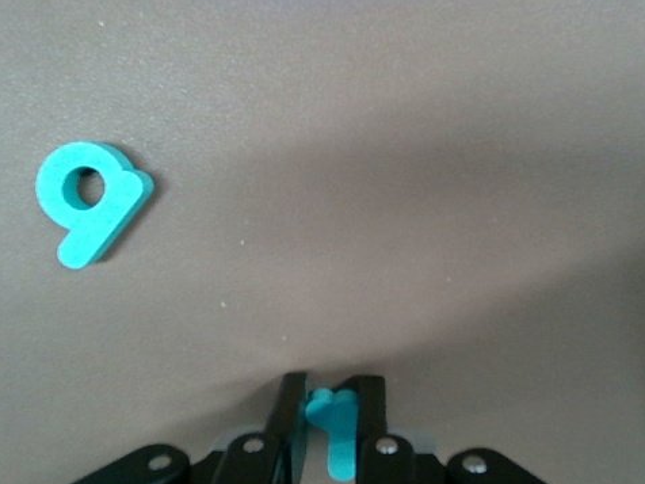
Prompt: Please tell me the depth of the point at (611, 251) as seen from the camera. Round it.
Response: ~15 cm.

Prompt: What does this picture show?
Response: A gripper holds a small piece above a plain surface, with a number-shaped piece lying off to the left.

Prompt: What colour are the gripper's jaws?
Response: The gripper's jaws are black.

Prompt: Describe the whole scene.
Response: A turquoise piece shaped like the number 9 lies on a plain greyish-brown surface at the left. At the bottom, a black gripper with silver screws holds another turquoise piece between its jaws. Soft shadows fall across the surface, which also has a few tiny pale specks.

